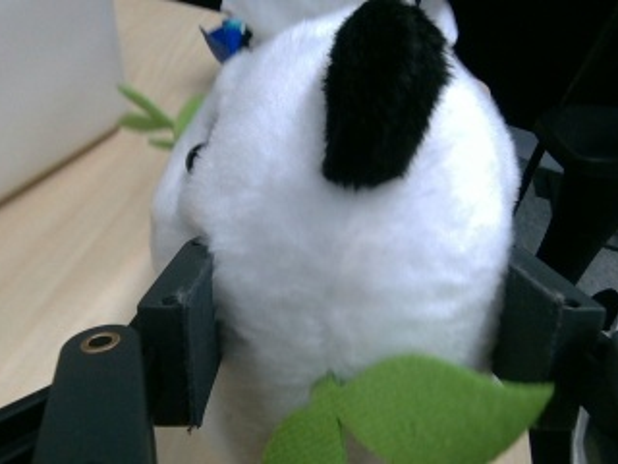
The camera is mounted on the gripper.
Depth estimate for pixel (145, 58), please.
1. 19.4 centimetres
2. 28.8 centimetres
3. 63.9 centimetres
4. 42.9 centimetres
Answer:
4
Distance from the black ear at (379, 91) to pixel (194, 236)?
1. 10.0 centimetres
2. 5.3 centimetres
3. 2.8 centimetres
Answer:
2
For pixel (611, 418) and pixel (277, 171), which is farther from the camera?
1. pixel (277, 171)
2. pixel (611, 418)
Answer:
1
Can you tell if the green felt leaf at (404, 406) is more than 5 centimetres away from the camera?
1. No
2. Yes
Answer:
2
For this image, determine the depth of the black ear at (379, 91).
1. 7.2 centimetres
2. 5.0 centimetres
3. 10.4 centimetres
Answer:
1
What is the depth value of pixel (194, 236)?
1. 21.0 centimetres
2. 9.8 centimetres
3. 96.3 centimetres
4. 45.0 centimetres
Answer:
2
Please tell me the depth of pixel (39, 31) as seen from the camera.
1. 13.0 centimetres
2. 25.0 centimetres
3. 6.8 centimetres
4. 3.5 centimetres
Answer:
2
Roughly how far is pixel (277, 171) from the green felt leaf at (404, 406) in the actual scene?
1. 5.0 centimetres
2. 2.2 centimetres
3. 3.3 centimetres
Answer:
1
